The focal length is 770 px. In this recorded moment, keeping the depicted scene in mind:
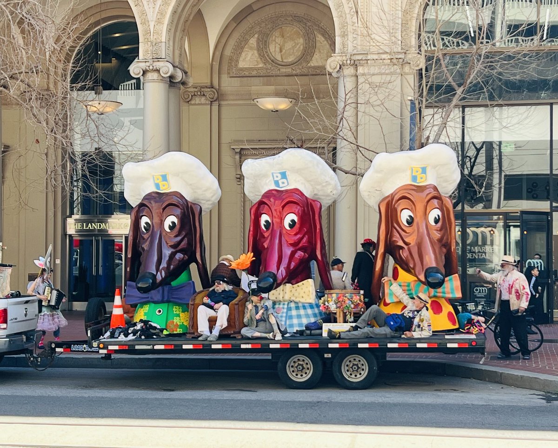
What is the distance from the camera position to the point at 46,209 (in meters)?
22.2

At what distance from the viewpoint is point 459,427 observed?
7.73 metres

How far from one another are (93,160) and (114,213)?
204 centimetres

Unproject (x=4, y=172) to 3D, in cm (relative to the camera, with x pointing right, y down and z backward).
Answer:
(-796, -149, -2236)

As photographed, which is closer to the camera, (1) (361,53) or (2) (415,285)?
(2) (415,285)

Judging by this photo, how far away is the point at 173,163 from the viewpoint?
37.6ft

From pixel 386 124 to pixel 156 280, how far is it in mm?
7400

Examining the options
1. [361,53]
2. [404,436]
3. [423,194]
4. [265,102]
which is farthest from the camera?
[265,102]

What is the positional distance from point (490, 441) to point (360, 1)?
11707mm

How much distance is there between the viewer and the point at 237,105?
22094 mm

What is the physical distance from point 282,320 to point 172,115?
9.41 m

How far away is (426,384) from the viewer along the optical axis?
1096 centimetres

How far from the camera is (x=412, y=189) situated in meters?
10.9

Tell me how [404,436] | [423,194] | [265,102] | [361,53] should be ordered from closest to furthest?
[404,436], [423,194], [361,53], [265,102]

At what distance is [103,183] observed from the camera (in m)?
22.7

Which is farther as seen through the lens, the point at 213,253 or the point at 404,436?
the point at 213,253

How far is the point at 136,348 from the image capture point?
10.2 meters

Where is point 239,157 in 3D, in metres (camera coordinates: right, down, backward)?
(-1.13, -1.89, -21.98)

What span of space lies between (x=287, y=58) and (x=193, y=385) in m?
13.1

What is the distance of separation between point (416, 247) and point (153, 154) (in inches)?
326

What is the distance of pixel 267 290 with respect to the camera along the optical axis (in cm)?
1044

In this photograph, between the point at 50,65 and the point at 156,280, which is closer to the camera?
the point at 156,280

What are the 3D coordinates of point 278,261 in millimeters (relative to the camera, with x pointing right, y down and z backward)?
(-10, 531, -10938)
